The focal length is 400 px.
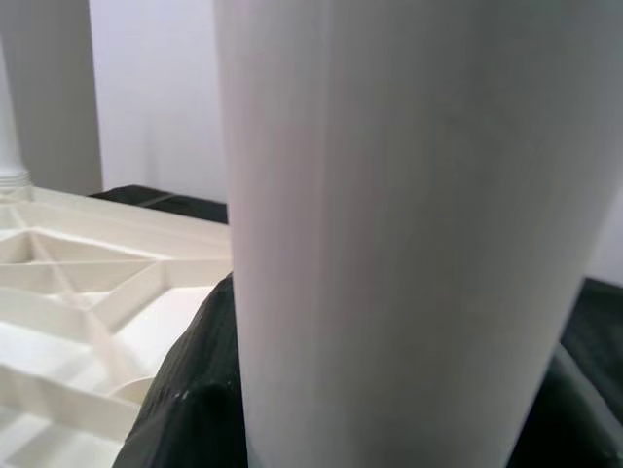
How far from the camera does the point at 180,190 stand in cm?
78.0

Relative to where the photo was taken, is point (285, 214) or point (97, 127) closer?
point (285, 214)

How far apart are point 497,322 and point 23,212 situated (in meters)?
0.573

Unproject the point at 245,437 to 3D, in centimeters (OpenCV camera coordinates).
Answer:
(-1.1, 3.3, 6.3)

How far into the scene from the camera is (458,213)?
4.8cm

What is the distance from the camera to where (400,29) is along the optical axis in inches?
1.67

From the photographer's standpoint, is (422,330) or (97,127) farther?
(97,127)

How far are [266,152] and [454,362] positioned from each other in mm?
39

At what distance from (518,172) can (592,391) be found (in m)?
0.045

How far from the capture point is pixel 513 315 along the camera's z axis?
0.054 meters

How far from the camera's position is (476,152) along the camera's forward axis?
1.79 inches

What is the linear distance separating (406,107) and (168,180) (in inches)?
31.55

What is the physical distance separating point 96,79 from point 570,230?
91.2cm

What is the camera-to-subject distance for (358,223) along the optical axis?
5.0 cm

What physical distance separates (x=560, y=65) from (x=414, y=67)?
16mm

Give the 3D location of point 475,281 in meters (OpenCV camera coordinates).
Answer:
(0.021, 0.007, 0.051)

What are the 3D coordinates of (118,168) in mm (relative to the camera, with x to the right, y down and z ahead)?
(-402, -125, 816)

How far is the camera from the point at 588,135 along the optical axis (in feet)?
0.158

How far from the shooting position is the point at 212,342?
64 mm

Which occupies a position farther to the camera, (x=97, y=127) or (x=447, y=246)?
(x=97, y=127)

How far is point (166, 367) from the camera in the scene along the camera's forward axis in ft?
0.210
